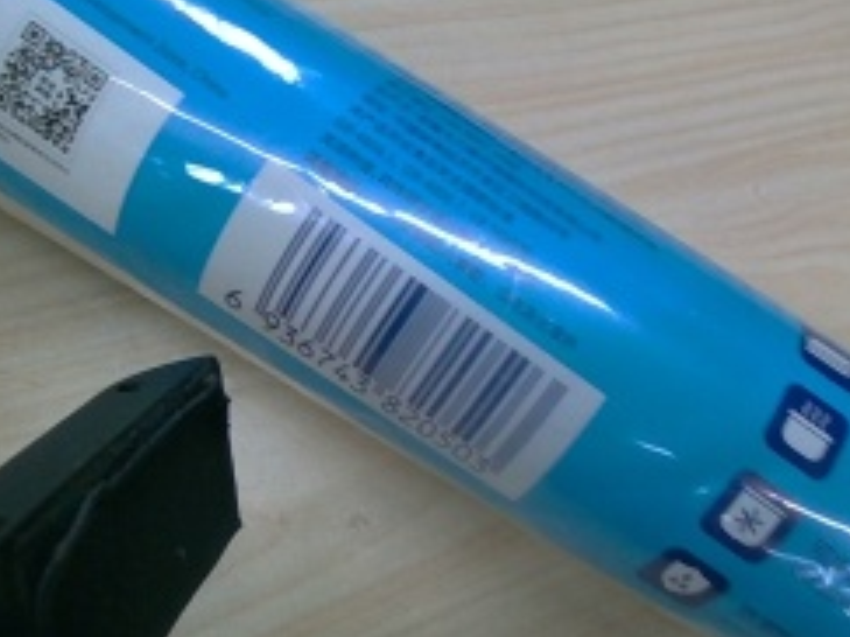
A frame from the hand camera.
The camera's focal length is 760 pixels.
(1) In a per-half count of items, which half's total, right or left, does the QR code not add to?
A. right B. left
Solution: A.
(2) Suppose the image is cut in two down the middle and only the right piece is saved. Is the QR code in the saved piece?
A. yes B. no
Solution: B.
